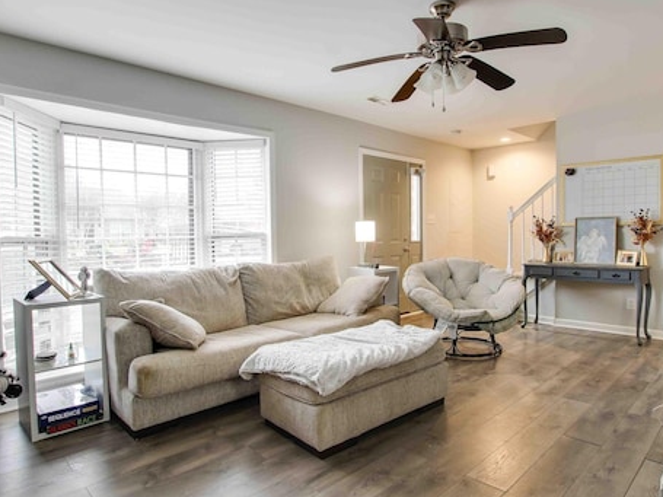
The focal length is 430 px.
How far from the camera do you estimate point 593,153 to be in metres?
4.76

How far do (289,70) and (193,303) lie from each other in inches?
78.7

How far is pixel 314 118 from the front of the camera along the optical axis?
4.71 meters

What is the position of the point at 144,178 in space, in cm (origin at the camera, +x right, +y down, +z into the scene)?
(-168, -63, 397)

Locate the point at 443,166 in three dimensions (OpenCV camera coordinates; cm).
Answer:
(169, -122, 645)

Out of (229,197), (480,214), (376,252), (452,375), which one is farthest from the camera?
(480,214)

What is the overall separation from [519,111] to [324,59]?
257 cm

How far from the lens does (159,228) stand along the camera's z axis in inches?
160

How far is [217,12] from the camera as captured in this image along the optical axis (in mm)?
2589

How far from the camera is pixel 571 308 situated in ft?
16.3

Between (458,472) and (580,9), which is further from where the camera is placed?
(580,9)

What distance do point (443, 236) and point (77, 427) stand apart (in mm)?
5125

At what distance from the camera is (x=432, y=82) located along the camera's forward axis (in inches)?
98.8

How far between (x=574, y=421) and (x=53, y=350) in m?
3.23

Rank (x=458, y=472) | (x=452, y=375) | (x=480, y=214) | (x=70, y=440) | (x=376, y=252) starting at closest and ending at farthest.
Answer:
1. (x=458, y=472)
2. (x=70, y=440)
3. (x=452, y=375)
4. (x=376, y=252)
5. (x=480, y=214)

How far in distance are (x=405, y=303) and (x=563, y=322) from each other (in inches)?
73.6

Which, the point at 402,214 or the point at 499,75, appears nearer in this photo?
the point at 499,75

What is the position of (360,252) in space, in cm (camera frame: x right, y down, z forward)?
(36, 5, 520)

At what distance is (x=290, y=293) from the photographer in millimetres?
3815

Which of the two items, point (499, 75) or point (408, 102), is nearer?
point (499, 75)

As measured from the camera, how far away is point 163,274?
10.7ft

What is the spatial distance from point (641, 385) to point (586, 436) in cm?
112

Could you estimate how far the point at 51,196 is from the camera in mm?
3425
